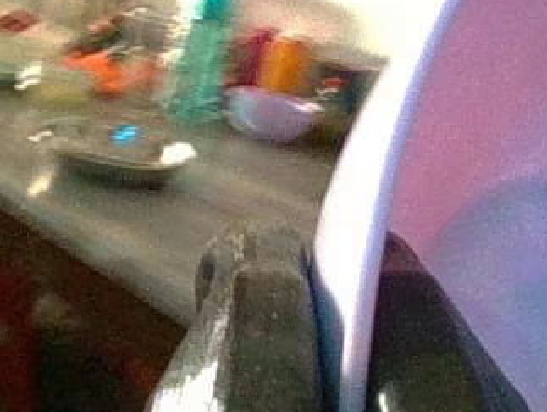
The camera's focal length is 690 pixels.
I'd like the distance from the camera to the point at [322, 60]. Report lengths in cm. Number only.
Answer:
109.1
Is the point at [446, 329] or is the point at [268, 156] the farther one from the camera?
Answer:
point at [268, 156]
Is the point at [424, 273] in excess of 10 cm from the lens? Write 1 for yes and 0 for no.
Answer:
0
